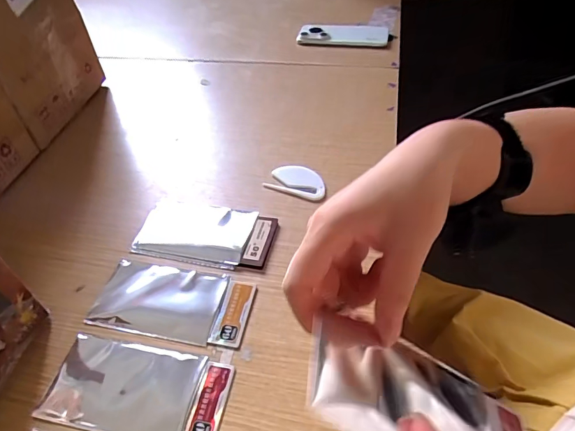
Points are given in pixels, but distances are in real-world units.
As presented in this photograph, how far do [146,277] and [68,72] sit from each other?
0.368 meters

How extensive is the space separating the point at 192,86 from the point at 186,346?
45.7 cm

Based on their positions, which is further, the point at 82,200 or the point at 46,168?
the point at 46,168

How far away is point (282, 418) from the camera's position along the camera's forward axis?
30.7 cm

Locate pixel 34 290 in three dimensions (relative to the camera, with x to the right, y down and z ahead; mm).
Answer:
(-250, 75, 395)

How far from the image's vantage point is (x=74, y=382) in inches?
13.05

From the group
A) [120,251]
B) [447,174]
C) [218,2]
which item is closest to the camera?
[447,174]

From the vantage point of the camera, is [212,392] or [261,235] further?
[261,235]

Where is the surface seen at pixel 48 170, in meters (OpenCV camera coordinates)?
(-0.315, -0.059, 0.530)

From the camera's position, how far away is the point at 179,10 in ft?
2.898

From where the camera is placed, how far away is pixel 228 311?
37.2cm

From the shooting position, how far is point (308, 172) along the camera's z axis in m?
0.494

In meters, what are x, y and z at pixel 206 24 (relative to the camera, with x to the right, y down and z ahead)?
(-0.162, -0.382, 0.825)

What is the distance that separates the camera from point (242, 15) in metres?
0.858

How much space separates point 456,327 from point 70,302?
45.6cm

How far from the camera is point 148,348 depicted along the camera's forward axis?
0.353 m

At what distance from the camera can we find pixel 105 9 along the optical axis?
924 millimetres

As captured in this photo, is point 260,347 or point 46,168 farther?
point 46,168

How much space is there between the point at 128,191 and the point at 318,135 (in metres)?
0.256

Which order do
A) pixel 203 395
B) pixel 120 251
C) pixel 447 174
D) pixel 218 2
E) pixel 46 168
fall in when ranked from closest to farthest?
pixel 447 174 < pixel 203 395 < pixel 120 251 < pixel 46 168 < pixel 218 2

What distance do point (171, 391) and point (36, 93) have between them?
1.433 feet

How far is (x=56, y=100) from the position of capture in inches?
22.28

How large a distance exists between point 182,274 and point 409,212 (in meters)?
0.250
